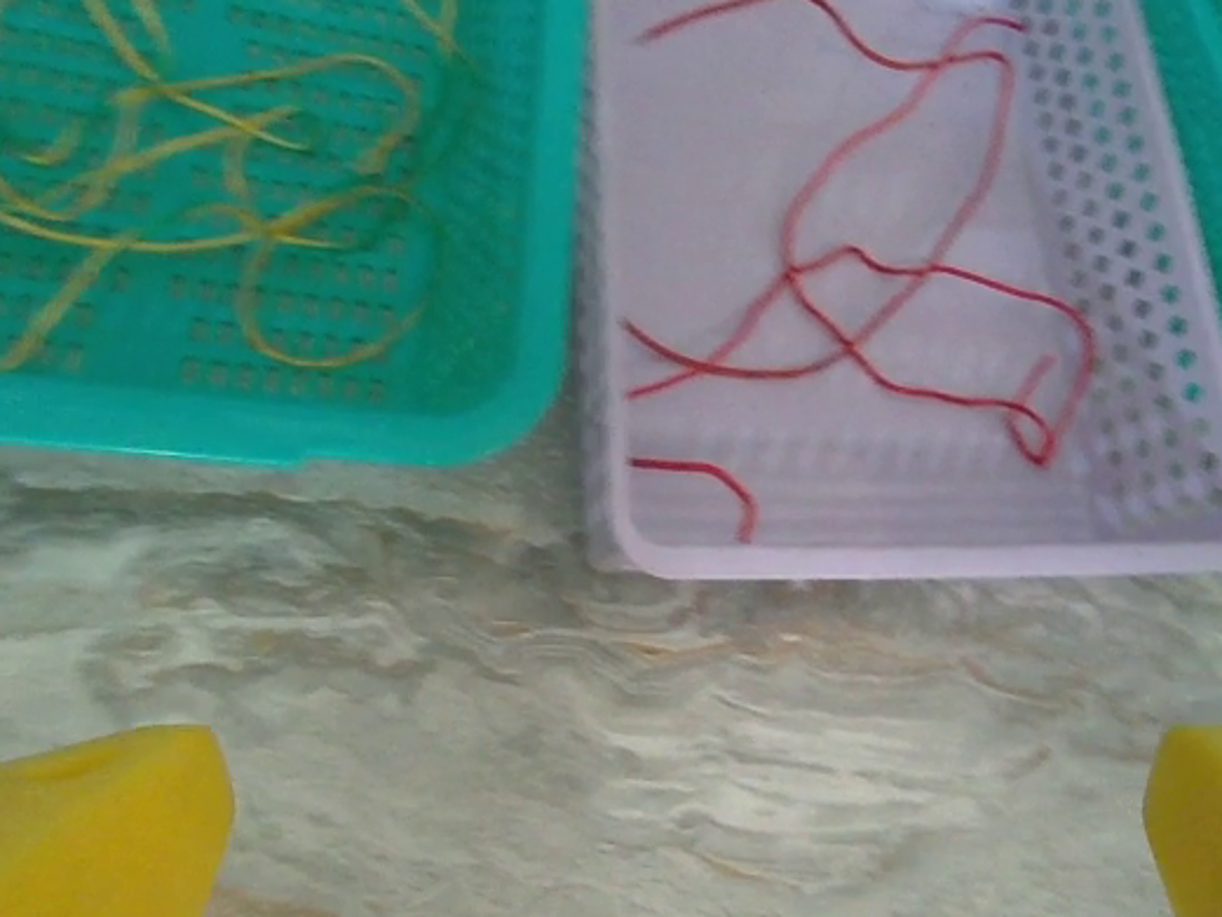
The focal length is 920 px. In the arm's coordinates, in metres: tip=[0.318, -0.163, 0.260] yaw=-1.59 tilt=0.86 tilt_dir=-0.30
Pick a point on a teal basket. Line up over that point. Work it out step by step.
Teal basket: pixel (148, 367)
Going straight down, the gripper lands at: (466, 783)
Offset right in the image ≈ -0.120 m
Offset up in the image ≈ 0.134 m
Image right, in the arm's axes = (cos(yaw), sin(yaw)) = (cos(-1.59), sin(-1.59)) = (-0.019, -1.000)
Image up, in the arm's axes = (-sin(yaw), cos(yaw)) = (1.000, -0.019)
Move = offset right · image right + offset up · image up = -0.120 · (-0.019, -1.000) + 0.134 · (1.000, -0.019) = (0.136, 0.117) m
Goal = tip + move = (0.318, -0.163) + (0.136, 0.117) = (0.454, -0.046) m
Length of the move = √(0.136² + 0.117²) = 0.179 m
Lined up already (within 0.02 m)? 0.179 ≥ 0.02, so no
